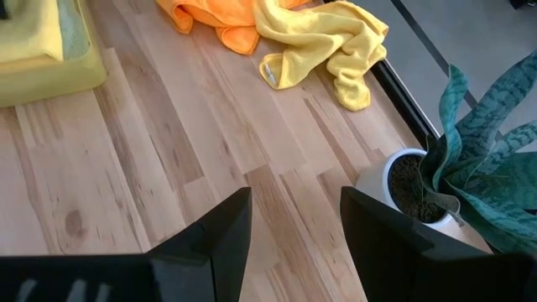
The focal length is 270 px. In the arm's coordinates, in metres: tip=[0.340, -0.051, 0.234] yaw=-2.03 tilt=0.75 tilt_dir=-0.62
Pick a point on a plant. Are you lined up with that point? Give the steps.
Plant: at (470, 126)
Spot straight below the gripper: (252, 239)
Offset right in the picture ≈ 0.204 m
Offset up in the picture ≈ 0.101 m
Picture right, in the arm's axes = (cos(yaw), sin(yaw)) = (cos(-2.03), sin(-2.03)) = (-0.443, -0.896)
Picture up, in the arm's axes = (-sin(yaw), cos(yaw)) = (0.896, -0.443)
Move = offset right * picture right + offset up * picture up = 0.204 * (-0.443, -0.896) + 0.101 * (0.896, -0.443) = (0.000, -0.228) m
New position = tip + move = (0.340, -0.051) + (0.000, -0.228) = (0.340, -0.279) m
Distance to move = sqrt(0.000^2 + (-0.228)^2) = 0.228 m
Lined up (within 0.02 m)? 0.228 >= 0.02, so no
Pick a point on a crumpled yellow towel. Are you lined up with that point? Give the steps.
Crumpled yellow towel: at (326, 46)
Spot straight below the gripper: (252, 239)
Offset right in the picture ≈ 0.098 m
Offset up in the picture ≈ 0.269 m
Picture right, in the arm's axes = (cos(yaw), sin(yaw)) = (cos(-2.03), sin(-2.03)) = (-0.443, -0.896)
Picture up, in the arm's axes = (-sin(yaw), cos(yaw)) = (0.896, -0.443)
Move = offset right * picture right + offset up * picture up = 0.098 * (-0.443, -0.896) + 0.269 * (0.896, -0.443) = (0.198, -0.207) m
New position = tip + move = (0.340, -0.051) + (0.198, -0.207) = (0.538, -0.258) m
Distance to move = sqrt(0.198^2 + (-0.207)^2) = 0.286 m
Lined up (within 0.02 m)? 0.286 >= 0.02, so no
